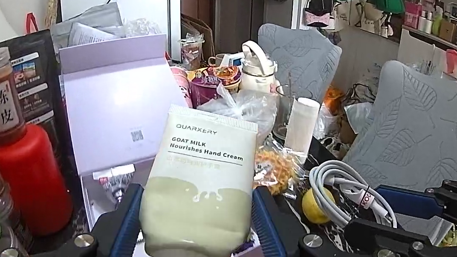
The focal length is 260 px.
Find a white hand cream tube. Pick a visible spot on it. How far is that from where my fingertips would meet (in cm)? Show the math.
Where the fingertips would meet: pixel (194, 190), depth ≈ 13.1 cm
White hand cream tube: pixel (195, 211), depth ≈ 10.6 cm
Ahead = object depth − fingertip depth = 10.6 − 13.1 = -2.5 cm
Right of the fingertips ≈ 0.0 cm
Down from the fingertips ≈ 0.3 cm
Distance = √(ahead² + right² + down²) = √((-2.5)² + 0.0² + 0.3²) = 2.5 cm
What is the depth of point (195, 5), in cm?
373.5
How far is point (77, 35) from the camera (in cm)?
57.9
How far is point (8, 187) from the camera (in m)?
0.265
